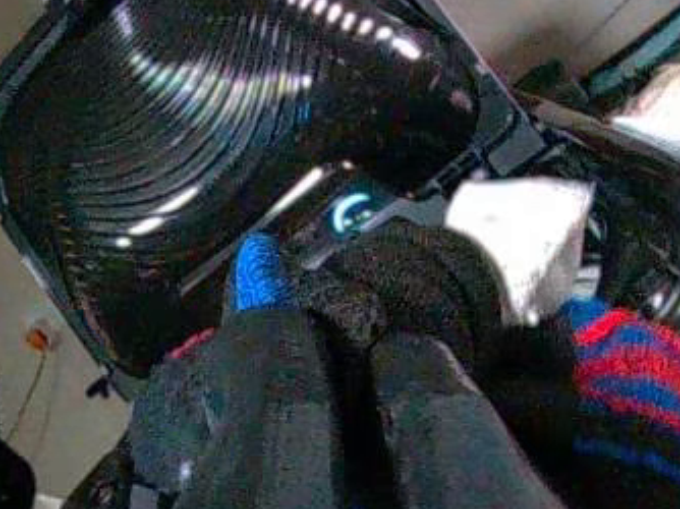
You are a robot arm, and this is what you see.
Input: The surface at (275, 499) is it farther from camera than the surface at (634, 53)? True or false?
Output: false
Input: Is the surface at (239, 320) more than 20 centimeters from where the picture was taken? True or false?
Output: false
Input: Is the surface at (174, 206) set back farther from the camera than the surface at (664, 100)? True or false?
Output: false
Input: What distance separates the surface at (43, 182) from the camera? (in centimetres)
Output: 80.0 centimeters
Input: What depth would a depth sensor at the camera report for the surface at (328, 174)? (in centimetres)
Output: 73.9 centimeters
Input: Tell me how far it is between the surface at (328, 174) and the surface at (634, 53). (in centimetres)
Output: 62.6 centimeters
